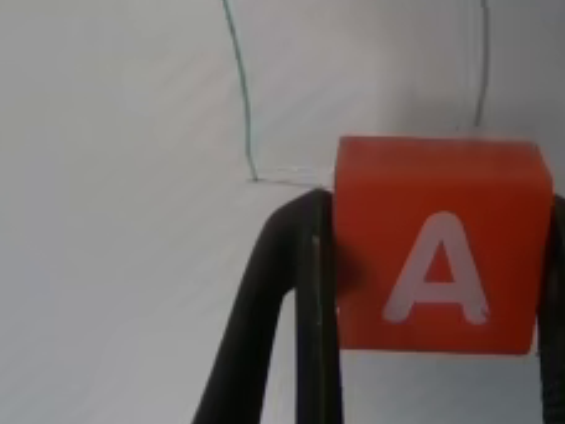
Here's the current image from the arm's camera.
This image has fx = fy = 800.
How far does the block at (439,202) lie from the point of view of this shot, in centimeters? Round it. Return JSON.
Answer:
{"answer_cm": 11}
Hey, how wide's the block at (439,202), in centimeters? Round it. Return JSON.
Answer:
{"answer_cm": 3}
